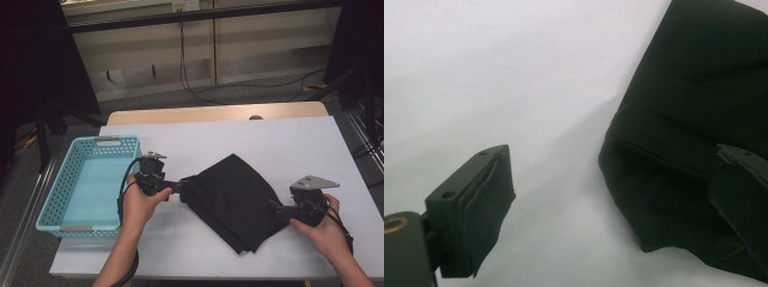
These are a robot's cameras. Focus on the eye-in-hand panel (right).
> How far back from the lens is the cloth at 739,108? Report lengths in centimeters. No need to be exact. Spell it out.
Nineteen centimetres.
> How far back from the lens is the spot at pixel 619,253? Report lengths in centimeters. No need to be exact. Spell it out.
Fourteen centimetres.
> How far back from the lens is the spot at pixel 657,25? Report lengths in centimeters. No need to be exact. Spell it out.
Twenty-one centimetres.
> How far back from the lens is the spot at pixel 412,109? Report lengths in centimeters. No need to be exact. Spell it out.
Fifteen centimetres.
> How far back from the lens is the spot at pixel 438,237? Report lengths in centimeters. No need to be exact. Spell it out.
Six centimetres.
